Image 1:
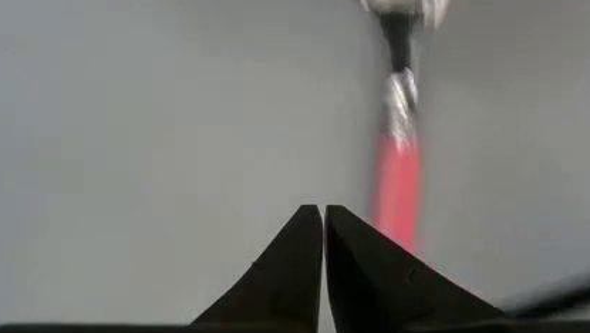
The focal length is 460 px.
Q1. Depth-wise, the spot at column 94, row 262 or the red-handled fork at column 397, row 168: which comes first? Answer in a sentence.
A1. Weighing the spot at column 94, row 262 against the red-handled fork at column 397, row 168 for camera distance, the nearer is the red-handled fork at column 397, row 168.

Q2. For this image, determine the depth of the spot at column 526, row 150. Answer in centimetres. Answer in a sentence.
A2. The z-distance from the camera to the spot at column 526, row 150 is 15.6 cm.

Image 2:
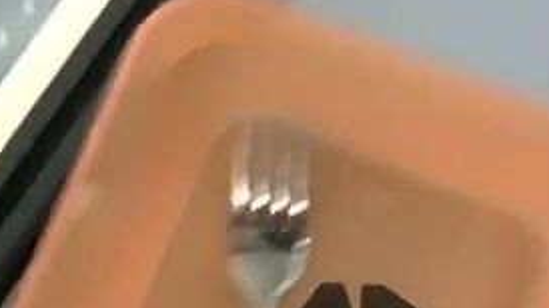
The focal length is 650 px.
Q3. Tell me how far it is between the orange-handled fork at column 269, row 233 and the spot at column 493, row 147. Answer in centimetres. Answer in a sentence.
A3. The distance from the orange-handled fork at column 269, row 233 to the spot at column 493, row 147 is 7.1 cm.

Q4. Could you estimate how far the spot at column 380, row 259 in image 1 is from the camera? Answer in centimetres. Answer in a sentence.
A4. The estimated depth of the spot at column 380, row 259 in image 1 from the camera is 7.8 cm.

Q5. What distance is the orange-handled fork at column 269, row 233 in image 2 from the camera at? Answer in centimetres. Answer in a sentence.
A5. The orange-handled fork at column 269, row 233 in image 2 has a depth from the camera of 18.5 cm.

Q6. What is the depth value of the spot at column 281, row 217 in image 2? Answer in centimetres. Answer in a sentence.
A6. The camera depth at the spot at column 281, row 217 in image 2 is 18.6 cm.

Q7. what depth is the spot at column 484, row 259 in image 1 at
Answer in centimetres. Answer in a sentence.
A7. The camera sees the spot at column 484, row 259 in image 1 at a depth of 19.3 cm.

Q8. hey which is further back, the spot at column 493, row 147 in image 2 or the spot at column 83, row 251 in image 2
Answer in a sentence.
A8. Of the spot at column 493, row 147 in image 2 and the spot at column 83, row 251 in image 2, the more distant from the viewpoint is the spot at column 493, row 147 in image 2.

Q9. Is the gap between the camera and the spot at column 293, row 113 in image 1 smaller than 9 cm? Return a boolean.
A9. false

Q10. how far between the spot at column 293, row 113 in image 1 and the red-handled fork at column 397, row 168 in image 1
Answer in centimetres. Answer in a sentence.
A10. The spot at column 293, row 113 in image 1 and the red-handled fork at column 397, row 168 in image 1 sit about 4.3 cm from each other.

